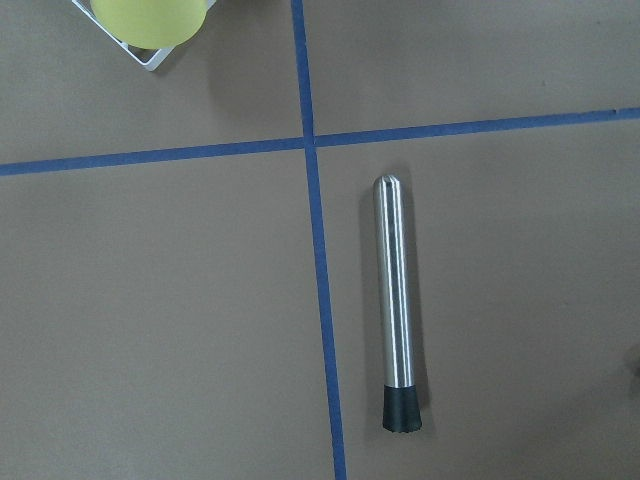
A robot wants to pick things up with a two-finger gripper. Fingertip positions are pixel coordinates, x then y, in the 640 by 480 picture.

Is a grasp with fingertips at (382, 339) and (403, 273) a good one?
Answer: No

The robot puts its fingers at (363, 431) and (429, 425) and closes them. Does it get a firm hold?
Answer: No

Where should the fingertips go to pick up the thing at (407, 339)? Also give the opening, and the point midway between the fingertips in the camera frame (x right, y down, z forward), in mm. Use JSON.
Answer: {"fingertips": [[365, 301], [420, 299]], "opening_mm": 47, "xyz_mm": [62, 49, 396]}

